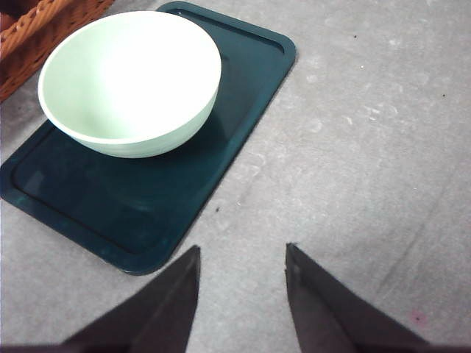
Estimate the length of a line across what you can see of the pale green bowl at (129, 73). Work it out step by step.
True size: about 12.6 cm
Edge pixels: (37, 84), (218, 84)
Size in pixels = 218 - 37 = 181 px
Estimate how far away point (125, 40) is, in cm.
28.3
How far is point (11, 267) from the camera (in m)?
0.24
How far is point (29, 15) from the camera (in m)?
0.26
